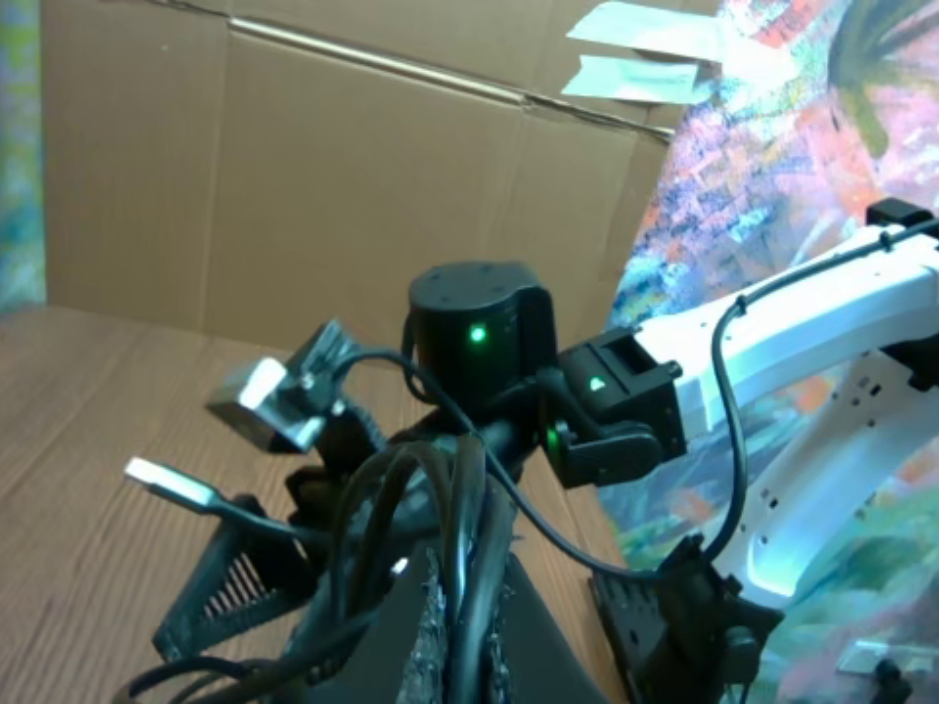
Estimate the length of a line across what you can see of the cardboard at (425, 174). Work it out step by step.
Actual span ~ 82.6 cm
Opposite edges: (47, 174), (658, 174)
Span in the image = 658 - 47 = 611 px
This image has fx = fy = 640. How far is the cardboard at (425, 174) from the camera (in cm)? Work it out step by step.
Depth = focal length * actual span / span in the image = 640 * 82.6 / 611 = 86.5 cm
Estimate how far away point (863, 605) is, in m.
1.390
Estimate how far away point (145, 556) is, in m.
0.559
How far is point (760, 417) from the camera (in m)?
1.129
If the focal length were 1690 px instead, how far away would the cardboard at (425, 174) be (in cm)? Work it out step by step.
Depth = focal length * actual span / span in the image = 1690 * 82.6 / 611 = 228.5 cm
